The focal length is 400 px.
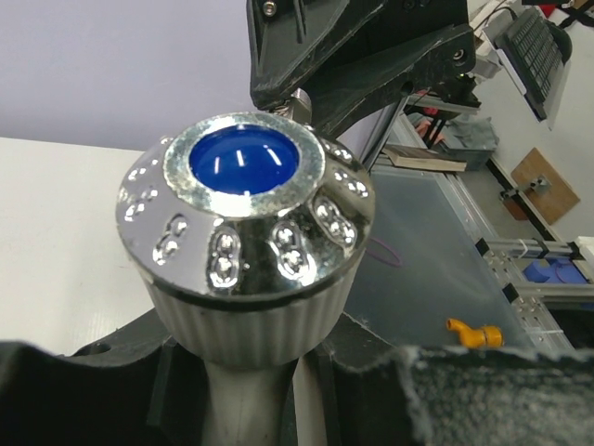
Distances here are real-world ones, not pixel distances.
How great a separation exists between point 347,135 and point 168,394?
89.7cm

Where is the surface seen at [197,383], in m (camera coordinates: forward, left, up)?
(0.088, 0.022, -0.036)

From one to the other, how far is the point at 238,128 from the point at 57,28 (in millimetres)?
796

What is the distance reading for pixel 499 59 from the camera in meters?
0.646

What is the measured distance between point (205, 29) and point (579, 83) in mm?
2392

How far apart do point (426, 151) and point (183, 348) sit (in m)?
1.128

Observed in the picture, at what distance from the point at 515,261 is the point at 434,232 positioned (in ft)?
0.597

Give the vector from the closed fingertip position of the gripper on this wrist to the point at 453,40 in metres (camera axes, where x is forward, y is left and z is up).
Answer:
(0.060, -0.093, 0.110)

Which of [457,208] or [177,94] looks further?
[457,208]

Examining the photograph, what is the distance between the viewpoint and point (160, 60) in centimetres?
74.2

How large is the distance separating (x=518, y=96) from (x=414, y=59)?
114.14 inches

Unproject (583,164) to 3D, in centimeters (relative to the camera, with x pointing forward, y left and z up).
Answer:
(231.2, -157.4, 31.9)

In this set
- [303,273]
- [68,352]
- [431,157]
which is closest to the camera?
[303,273]

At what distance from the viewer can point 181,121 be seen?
841 millimetres

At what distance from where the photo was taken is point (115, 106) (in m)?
0.788

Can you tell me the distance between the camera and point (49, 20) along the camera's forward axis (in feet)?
2.152

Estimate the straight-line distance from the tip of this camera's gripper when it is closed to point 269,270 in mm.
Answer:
97

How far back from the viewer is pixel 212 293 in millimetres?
54

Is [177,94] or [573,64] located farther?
[573,64]

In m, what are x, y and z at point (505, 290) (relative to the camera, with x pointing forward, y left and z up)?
(0.829, -0.416, -0.135)

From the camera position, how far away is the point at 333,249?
0.187 ft

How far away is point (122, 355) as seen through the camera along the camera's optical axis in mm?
64

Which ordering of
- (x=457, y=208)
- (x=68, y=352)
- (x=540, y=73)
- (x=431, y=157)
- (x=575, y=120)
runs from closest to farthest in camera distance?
1. (x=68, y=352)
2. (x=540, y=73)
3. (x=457, y=208)
4. (x=431, y=157)
5. (x=575, y=120)

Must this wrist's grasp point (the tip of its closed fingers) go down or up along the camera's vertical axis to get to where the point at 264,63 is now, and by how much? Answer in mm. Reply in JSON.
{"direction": "up", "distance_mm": 87}

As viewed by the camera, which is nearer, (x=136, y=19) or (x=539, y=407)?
(x=539, y=407)

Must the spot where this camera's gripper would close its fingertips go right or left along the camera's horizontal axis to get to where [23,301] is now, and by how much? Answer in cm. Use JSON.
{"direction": "left", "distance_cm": 36.7}

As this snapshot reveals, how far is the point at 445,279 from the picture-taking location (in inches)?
31.74
